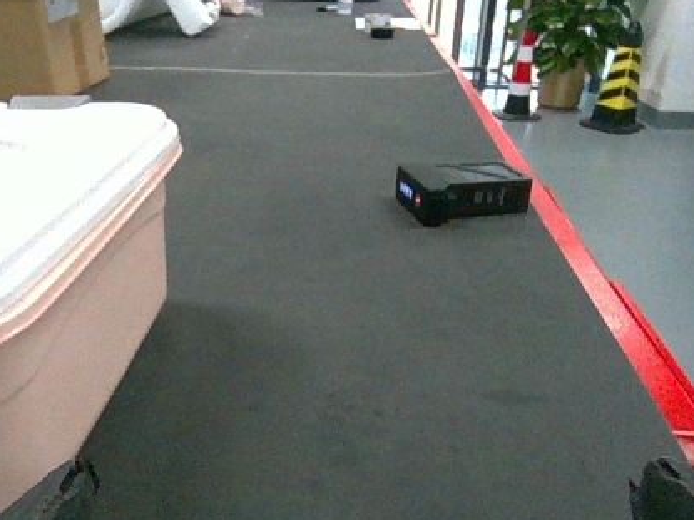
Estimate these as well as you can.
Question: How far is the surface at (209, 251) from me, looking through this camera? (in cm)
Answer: 68.3

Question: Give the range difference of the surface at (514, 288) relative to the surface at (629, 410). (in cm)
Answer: 16.3

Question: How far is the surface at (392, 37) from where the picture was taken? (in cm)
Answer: 207.1

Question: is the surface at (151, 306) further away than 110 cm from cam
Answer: No

